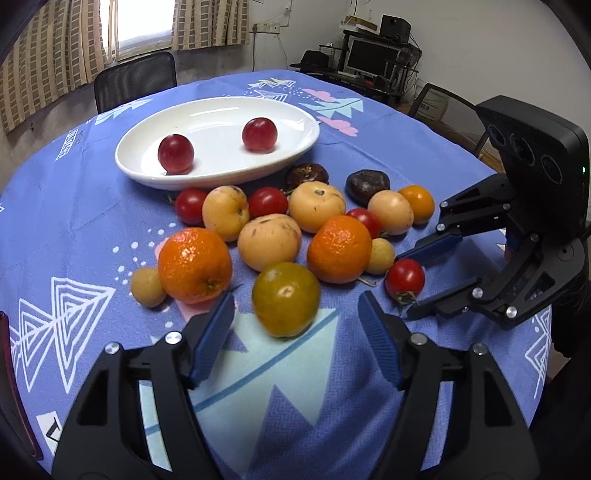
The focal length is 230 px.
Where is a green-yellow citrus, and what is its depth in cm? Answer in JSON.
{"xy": [285, 299], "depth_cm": 11.0}
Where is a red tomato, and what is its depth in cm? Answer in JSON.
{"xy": [405, 280], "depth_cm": 13.7}
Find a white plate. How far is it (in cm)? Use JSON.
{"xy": [218, 142], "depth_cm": 26.0}
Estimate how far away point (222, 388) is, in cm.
9.7
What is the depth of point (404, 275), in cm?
13.8
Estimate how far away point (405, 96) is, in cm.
129.9
